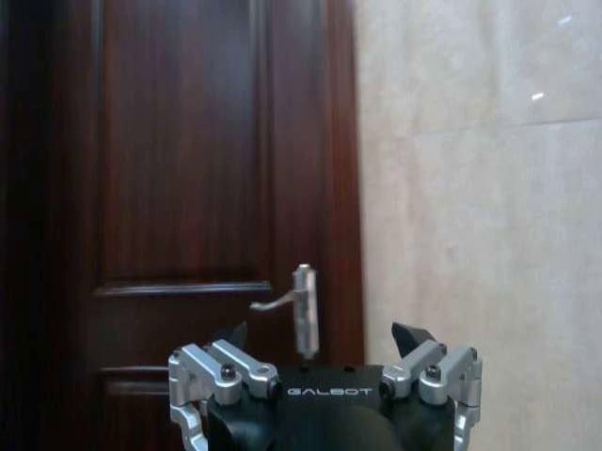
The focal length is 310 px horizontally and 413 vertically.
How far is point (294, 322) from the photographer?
65.3 cm

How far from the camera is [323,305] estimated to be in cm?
62.8

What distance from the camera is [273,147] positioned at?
0.68 meters

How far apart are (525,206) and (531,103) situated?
0.14m

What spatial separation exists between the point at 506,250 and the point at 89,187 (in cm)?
89.7

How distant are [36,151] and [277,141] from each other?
576mm

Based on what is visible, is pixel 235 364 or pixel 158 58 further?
pixel 158 58

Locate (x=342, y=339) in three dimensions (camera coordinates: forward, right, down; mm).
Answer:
(525, 64, 141)

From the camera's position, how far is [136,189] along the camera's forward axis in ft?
2.36

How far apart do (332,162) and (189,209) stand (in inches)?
13.90

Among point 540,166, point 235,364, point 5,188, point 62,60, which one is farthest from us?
point 62,60

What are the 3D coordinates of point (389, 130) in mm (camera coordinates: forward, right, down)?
(558, 153, -136)

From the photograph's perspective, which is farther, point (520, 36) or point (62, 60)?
point (62, 60)

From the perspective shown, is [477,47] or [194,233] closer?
[477,47]

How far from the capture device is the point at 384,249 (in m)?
0.55

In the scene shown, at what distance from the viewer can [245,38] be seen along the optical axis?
0.70m

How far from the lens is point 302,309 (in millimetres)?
643

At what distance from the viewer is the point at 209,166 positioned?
69.8cm

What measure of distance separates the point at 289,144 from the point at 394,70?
0.794 ft

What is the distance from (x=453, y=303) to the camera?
20.91 inches

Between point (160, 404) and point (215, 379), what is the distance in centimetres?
69.0

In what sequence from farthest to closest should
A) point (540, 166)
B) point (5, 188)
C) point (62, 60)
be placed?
point (62, 60) > point (5, 188) > point (540, 166)

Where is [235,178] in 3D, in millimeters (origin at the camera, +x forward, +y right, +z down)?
(689, -157, -87)
